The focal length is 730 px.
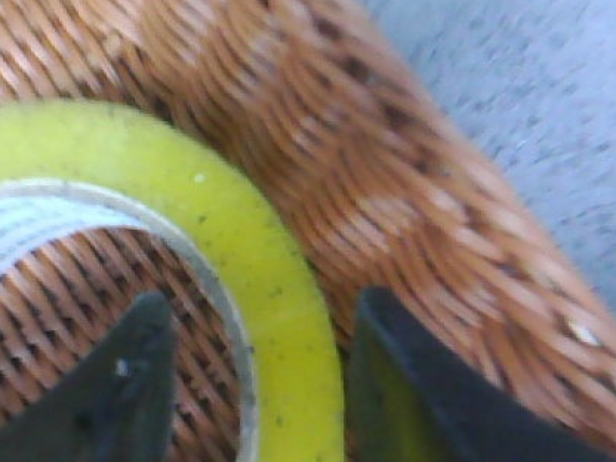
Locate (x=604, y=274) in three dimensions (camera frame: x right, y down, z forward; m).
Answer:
(0.078, 0.011, 0.201)

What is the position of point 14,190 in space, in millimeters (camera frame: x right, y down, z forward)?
(-54, -7, 131)

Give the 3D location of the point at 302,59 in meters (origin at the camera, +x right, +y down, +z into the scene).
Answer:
(-0.001, -0.033, 0.139)

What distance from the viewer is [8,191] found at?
13.1 centimetres

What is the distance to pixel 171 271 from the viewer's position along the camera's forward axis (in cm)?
18.2

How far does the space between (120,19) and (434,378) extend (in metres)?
0.128

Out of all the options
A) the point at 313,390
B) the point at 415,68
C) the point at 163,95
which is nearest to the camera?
the point at 313,390

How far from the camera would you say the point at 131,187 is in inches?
5.07

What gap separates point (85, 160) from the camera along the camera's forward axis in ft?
0.423

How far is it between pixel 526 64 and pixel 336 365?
0.386 ft

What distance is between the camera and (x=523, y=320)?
13.5cm

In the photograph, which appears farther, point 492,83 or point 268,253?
point 492,83

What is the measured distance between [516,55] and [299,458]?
133 millimetres

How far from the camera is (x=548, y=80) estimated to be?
0.206 m

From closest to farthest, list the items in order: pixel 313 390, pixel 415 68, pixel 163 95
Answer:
pixel 313 390
pixel 163 95
pixel 415 68

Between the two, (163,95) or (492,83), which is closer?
(163,95)

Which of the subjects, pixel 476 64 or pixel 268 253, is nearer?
pixel 268 253

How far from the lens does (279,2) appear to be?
13.6 cm

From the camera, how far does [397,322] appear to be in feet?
0.328

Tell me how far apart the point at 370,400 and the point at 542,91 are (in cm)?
13.7

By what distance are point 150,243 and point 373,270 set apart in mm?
60

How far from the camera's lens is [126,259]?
182 millimetres
